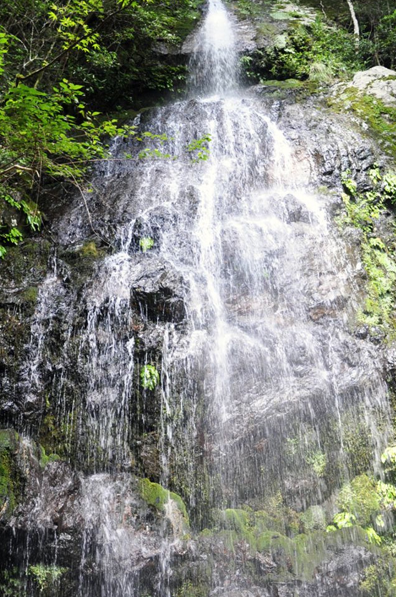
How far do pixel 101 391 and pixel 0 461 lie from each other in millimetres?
1638

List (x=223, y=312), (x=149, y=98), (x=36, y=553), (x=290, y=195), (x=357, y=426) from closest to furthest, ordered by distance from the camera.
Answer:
1. (x=36, y=553)
2. (x=357, y=426)
3. (x=223, y=312)
4. (x=290, y=195)
5. (x=149, y=98)

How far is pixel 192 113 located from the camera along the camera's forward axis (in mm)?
11516

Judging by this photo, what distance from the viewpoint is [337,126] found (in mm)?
10294

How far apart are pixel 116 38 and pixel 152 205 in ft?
18.6

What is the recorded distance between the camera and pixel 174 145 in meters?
10.9

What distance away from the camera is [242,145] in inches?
411

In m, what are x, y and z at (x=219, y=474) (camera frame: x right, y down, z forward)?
(0.28, 2.36, 6.43)

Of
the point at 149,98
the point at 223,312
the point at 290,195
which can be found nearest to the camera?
the point at 223,312

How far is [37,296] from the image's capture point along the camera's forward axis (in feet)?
24.8

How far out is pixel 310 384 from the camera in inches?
266

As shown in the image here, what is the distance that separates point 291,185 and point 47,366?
5.77 meters

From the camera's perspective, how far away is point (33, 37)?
10.4m

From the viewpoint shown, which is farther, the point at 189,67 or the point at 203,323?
the point at 189,67

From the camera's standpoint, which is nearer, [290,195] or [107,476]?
[107,476]

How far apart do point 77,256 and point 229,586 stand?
553 centimetres

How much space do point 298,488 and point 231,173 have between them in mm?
6322

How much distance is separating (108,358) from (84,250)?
235 cm

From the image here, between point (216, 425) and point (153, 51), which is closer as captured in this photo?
point (216, 425)

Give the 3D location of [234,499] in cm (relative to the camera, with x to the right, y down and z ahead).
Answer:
(48, 264, 630)

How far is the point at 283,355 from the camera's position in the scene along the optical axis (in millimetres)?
7104

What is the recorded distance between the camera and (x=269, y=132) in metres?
10.6

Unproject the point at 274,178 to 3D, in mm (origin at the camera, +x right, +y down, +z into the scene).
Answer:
(1565, -2452, 9692)
